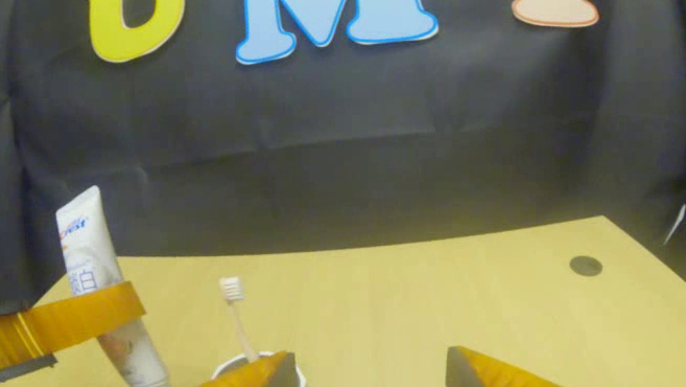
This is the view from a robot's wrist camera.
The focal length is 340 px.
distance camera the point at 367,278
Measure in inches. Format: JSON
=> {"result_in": 18.1}
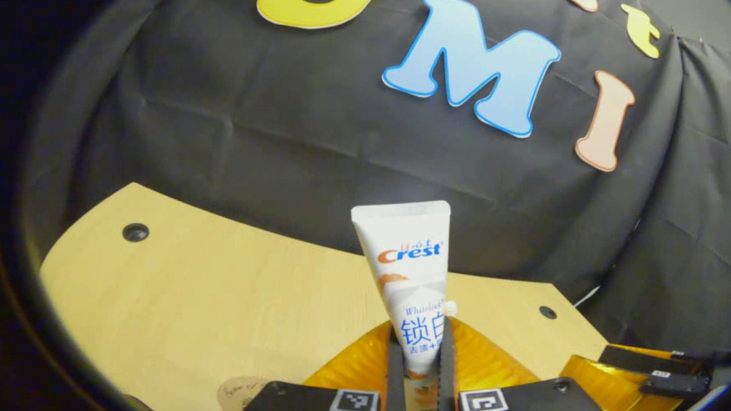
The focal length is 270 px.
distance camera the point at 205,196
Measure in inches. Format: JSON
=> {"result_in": 26.5}
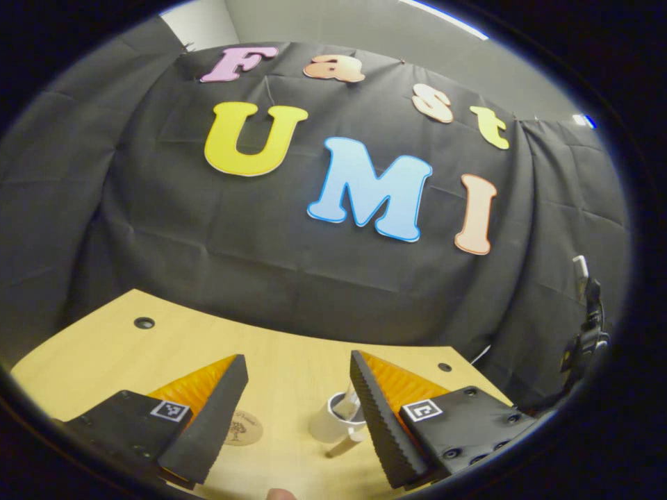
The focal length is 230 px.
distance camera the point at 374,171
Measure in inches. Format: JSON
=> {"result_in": 30.5}
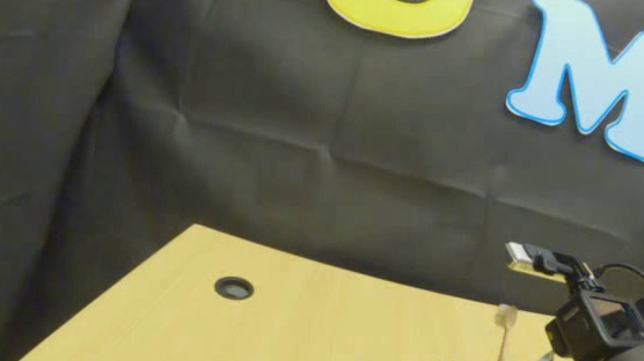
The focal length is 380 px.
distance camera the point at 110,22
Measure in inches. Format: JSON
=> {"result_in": 30.3}
